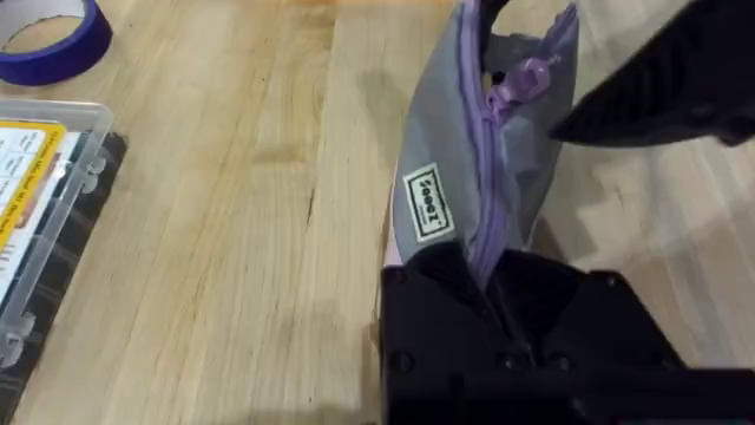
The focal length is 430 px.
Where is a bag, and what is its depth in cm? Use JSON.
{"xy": [478, 158], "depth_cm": 19.8}
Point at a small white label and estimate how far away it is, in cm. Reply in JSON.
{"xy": [431, 214], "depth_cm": 21.4}
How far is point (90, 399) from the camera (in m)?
0.227
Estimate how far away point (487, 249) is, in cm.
18.6
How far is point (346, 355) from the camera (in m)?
0.240
